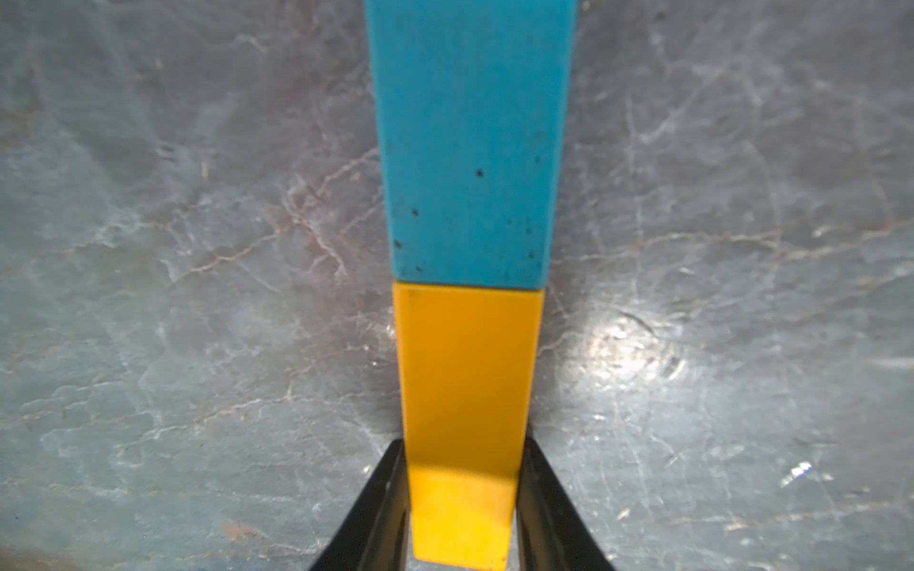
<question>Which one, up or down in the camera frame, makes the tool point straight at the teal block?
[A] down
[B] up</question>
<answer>[B] up</answer>
